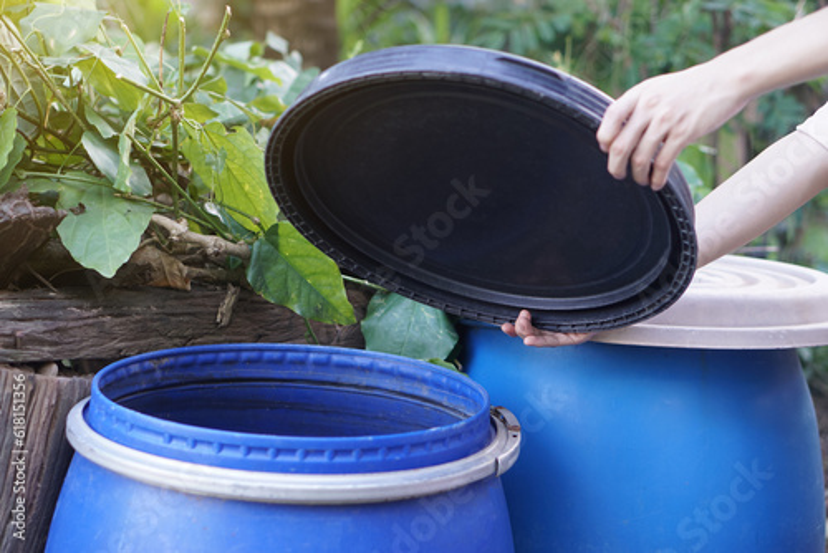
The white rim of bucket vs the green leaf at (298, 277), which is nearer the lens?
Options: the white rim of bucket | the green leaf
the white rim of bucket
Checking: how far is the round lid at (477, 189) from my camera right now?
Options: 7 feet | 4 feet | 3 feet | 2 feet
4 feet
What's the camera's distance to the spot at (514, 134)?
Options: 7 feet | 14 feet | 4 feet | 2 feet
4 feet
What is the distance between the camera and the spot at (424, 214)?
Options: 5 feet | 2 feet
5 feet
What depth does the camera see the spot at (312, 418) at?
Options: 9 feet | 5 feet
5 feet
Guess how far the spot at (4, 302) is from the lens.
Options: 4 feet | 3 feet
4 feet
